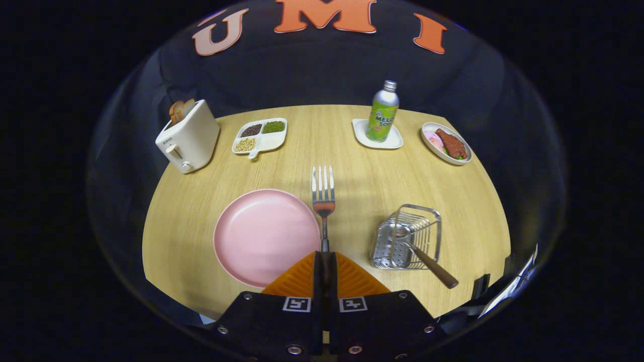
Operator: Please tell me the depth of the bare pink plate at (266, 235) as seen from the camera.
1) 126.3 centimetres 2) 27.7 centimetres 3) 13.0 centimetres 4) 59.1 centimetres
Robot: 2
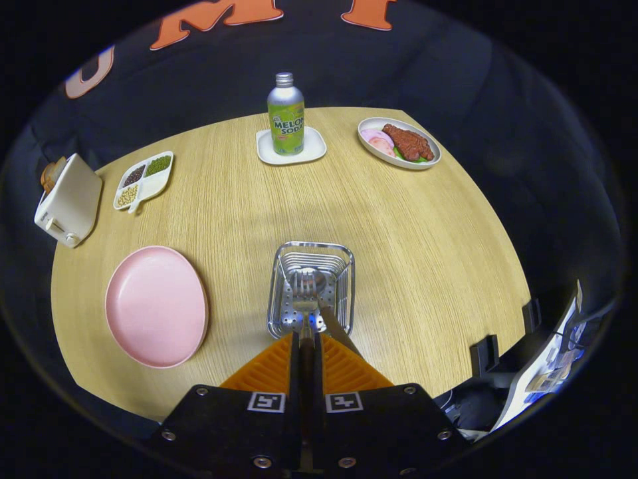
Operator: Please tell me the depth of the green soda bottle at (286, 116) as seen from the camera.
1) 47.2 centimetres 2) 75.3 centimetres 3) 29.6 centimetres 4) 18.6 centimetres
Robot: 3
